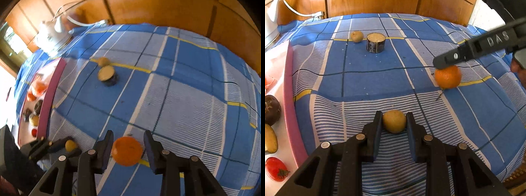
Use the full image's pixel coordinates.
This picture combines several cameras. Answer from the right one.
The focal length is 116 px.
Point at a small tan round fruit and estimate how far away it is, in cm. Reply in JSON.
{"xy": [394, 122], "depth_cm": 10.5}
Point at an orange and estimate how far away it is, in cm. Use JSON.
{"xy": [448, 77], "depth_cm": 14.5}
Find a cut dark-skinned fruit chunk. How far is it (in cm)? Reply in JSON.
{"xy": [375, 42], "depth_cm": 18.8}
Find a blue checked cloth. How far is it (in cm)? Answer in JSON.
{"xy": [375, 78], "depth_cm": 16.2}
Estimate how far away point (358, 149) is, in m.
0.065
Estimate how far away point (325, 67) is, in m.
0.161
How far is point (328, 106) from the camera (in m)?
0.106
